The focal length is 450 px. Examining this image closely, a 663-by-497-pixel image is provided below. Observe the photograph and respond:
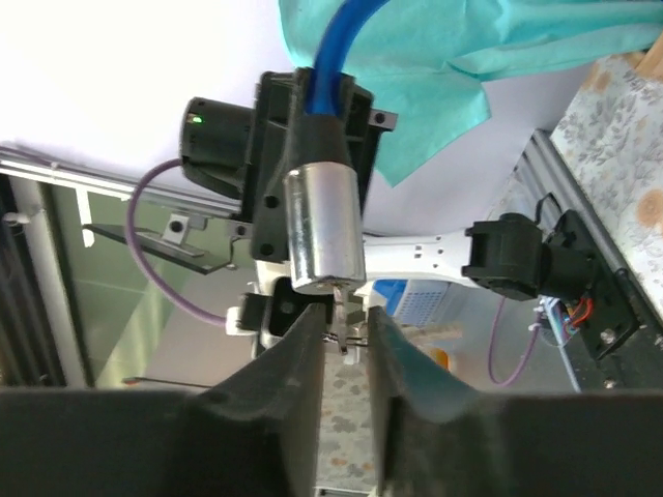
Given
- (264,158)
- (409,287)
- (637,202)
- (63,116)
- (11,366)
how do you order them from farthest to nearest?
(11,366), (409,287), (63,116), (637,202), (264,158)

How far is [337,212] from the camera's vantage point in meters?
0.14

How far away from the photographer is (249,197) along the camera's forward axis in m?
0.27

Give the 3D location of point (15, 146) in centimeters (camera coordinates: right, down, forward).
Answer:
(-56.8, -18.4, 82.3)

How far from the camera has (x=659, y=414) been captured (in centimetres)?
3.1

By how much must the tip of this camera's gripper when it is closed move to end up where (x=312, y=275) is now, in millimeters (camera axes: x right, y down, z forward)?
(-11, -12, -13)

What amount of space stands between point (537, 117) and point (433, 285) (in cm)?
38.6

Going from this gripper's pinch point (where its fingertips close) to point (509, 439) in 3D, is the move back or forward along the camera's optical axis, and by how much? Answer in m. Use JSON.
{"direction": "back", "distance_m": 0.113}

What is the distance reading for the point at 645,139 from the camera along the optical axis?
18.82 inches

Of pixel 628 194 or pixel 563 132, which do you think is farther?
pixel 563 132

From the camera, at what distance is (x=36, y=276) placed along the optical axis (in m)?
3.08

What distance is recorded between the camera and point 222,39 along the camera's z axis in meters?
0.67

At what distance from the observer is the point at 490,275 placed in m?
0.47

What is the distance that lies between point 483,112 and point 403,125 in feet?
0.29

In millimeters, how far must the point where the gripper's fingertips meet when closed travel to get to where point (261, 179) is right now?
122

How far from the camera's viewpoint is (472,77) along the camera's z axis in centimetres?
47.9

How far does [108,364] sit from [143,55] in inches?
143.42

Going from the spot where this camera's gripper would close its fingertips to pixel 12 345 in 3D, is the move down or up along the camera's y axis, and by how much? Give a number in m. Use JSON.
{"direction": "down", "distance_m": 0.602}

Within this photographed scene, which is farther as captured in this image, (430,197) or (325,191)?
(430,197)

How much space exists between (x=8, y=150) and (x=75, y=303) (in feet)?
9.84

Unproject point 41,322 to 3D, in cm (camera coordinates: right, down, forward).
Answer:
(-204.2, 52.3, 321.5)

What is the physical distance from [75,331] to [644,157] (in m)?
3.84

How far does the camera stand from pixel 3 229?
104.47 inches

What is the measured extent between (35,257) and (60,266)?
160mm

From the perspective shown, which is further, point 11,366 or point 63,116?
point 11,366

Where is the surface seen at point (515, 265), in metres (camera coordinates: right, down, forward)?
(0.196, 0.018, 0.469)

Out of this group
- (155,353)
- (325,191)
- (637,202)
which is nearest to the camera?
(325,191)
